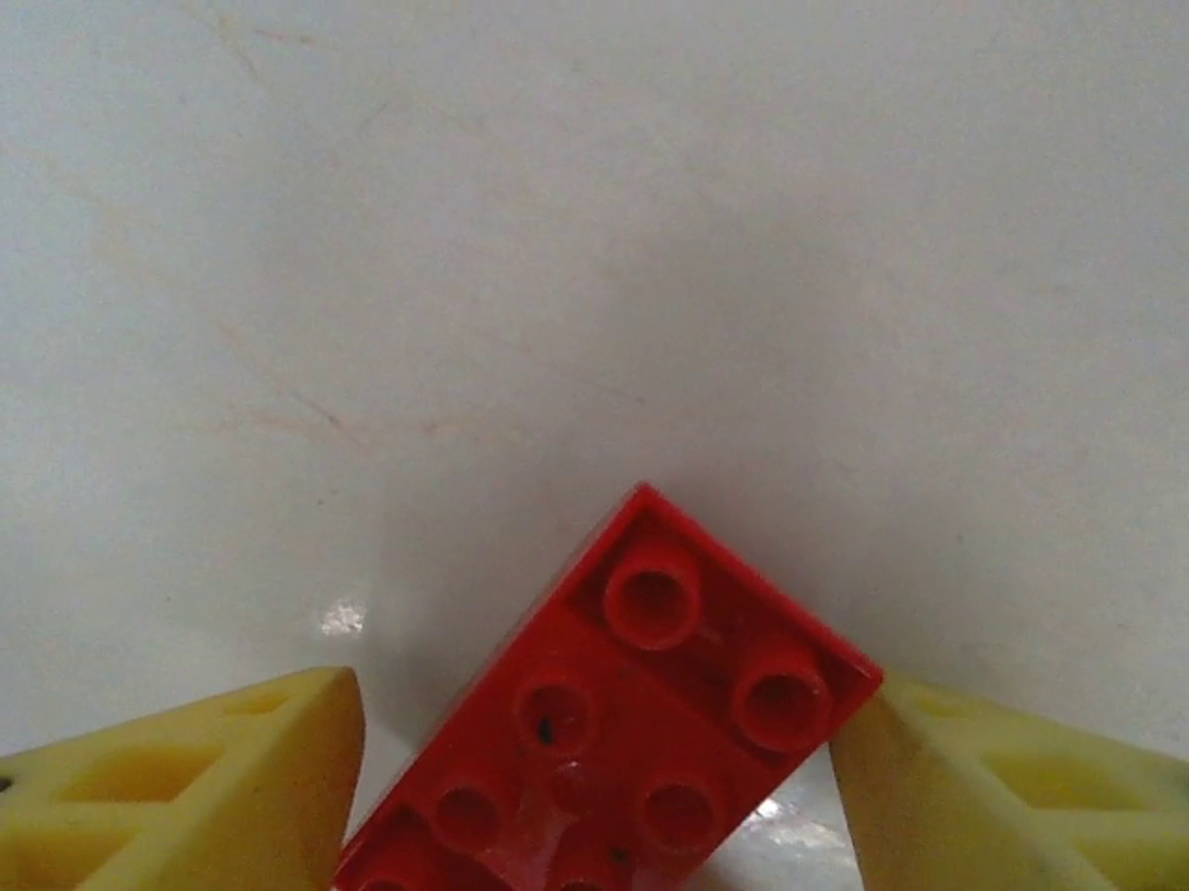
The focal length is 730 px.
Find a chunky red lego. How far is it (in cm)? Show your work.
Location: (666, 685)
Edge pixels: (483, 676), (704, 856)
Size in pixels = sqrt((704 - 483)**2 + (856 - 676)**2) = 285 px
Real size ~ 3.0 cm
Distance = focal length * real size / size in pixels = 730 * 3.0 / 285 = 7.7 cm
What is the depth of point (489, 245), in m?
0.090
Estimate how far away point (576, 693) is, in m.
0.075
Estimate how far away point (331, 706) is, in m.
0.083
